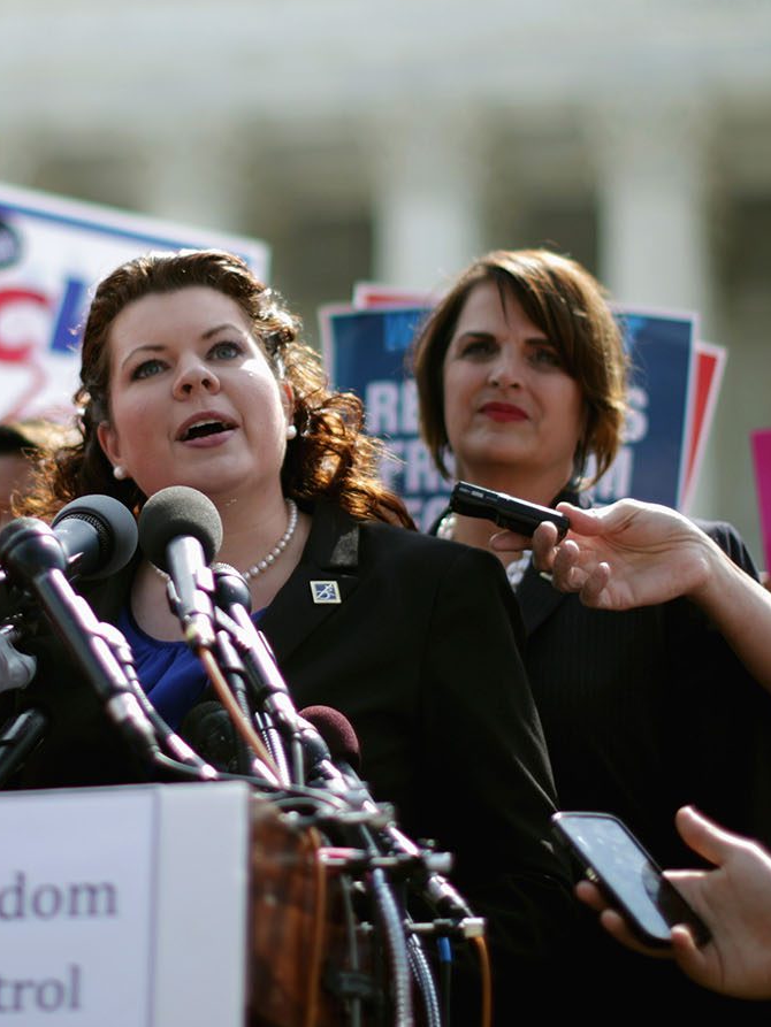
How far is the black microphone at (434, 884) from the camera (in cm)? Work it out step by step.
Edges: (327, 707), (459, 936)
Actual span across the view ~ 36.7 cm
Span in the image = sqrt((459 - 327)**2 + (936 - 707)**2) = 264 px
Focal length ~ 1930 px
Distance = focal length * actual span / span in the image = 1930 * 36.7 / 264 = 268.3 cm
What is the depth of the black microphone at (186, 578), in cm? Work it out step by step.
Edges: (190, 487), (190, 643)
Actual span across the view ~ 24.3 cm
Span in the image = 643 - 487 = 156 px
Distance = focal length * actual span / span in the image = 1930 * 24.3 / 156 = 300.6 cm
